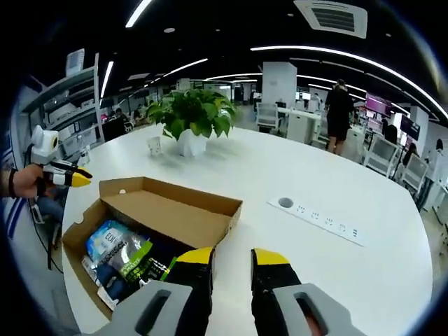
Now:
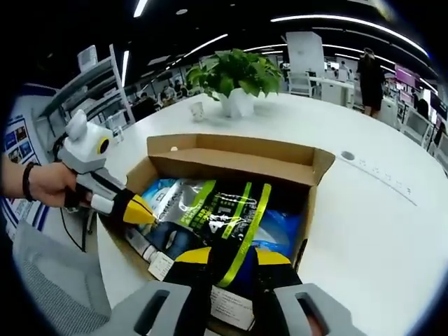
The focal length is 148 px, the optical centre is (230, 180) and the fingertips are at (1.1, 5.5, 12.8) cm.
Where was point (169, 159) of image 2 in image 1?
[114, 207]
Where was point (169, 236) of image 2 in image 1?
[110, 279]
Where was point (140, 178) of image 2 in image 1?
[93, 217]
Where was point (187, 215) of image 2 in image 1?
[125, 268]
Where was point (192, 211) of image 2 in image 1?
[130, 266]
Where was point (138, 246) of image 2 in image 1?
[91, 275]
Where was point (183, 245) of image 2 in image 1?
[118, 290]
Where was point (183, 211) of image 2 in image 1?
[123, 263]
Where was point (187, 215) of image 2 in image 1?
[126, 267]
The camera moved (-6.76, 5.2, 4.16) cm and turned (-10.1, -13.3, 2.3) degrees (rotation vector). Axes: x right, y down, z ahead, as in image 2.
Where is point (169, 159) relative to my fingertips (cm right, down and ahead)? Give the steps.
Match in image 1: (114, 207)
Lens distortion: too large to triangulate
Depth: about 23.3 cm
Right of the camera: about -10.4 cm
Down from the camera: about -3.4 cm
From the fingertips = (right, down, depth) - fingertips = (-10.4, -3.4, 23.3) - (1.1, 5.5, 12.8) = (-11.5, -8.9, 10.5) cm
If I closed now, would that point be between the fingertips? no
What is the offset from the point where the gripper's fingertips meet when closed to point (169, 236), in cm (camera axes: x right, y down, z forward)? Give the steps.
Match in image 1: (110, 279)
Lens distortion: too large to triangulate
Depth: about 16.0 cm
Right of the camera: about -7.5 cm
Down from the camera: about 6.9 cm
From the fingertips = (right, down, depth) - fingertips = (-7.5, 6.9, 16.0) - (1.1, 5.5, 12.8) = (-8.6, 1.4, 3.2) cm
If I closed now, would that point be between the fingertips? no
